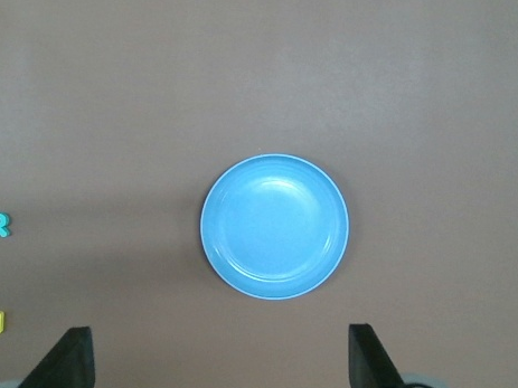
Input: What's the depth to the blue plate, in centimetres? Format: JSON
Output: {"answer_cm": 59.9}
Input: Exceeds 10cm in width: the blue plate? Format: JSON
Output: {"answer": true}
